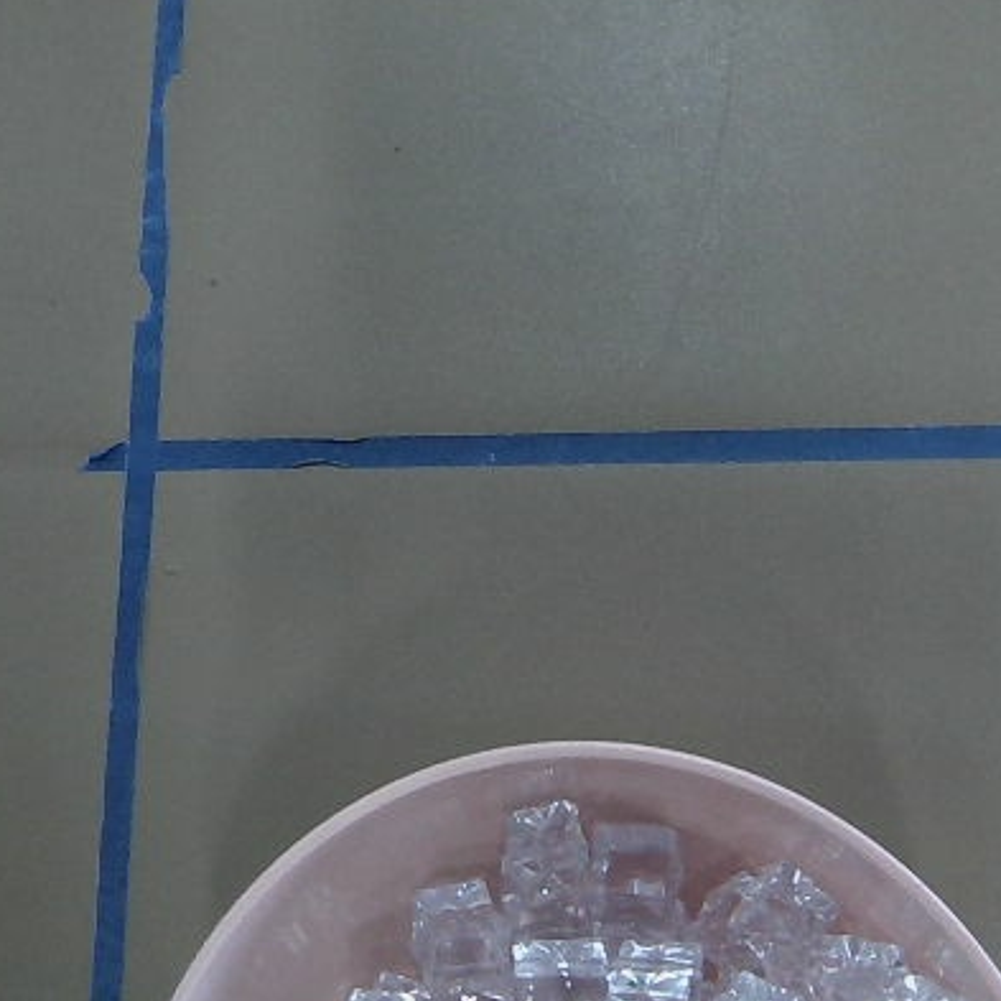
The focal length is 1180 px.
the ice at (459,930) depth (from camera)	12.4 inches
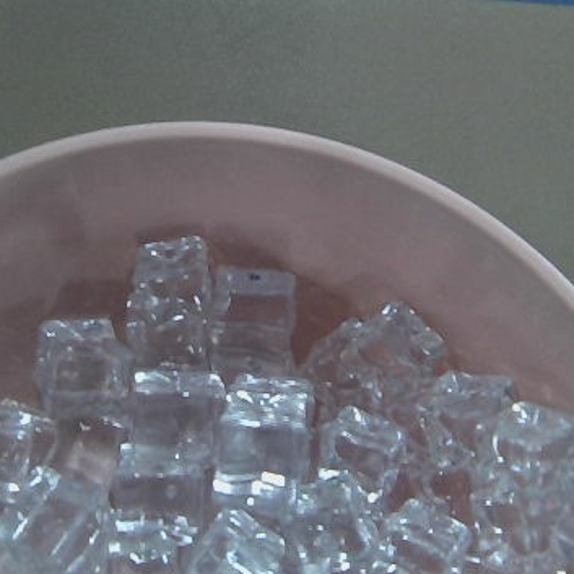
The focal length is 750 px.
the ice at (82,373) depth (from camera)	8.3 inches
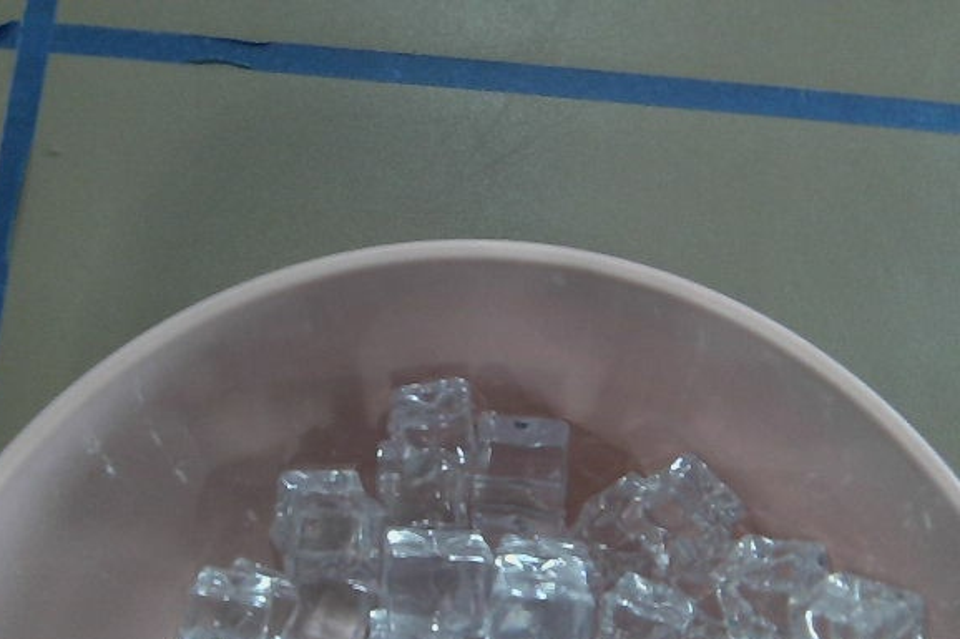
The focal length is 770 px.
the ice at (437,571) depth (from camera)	7.0 inches
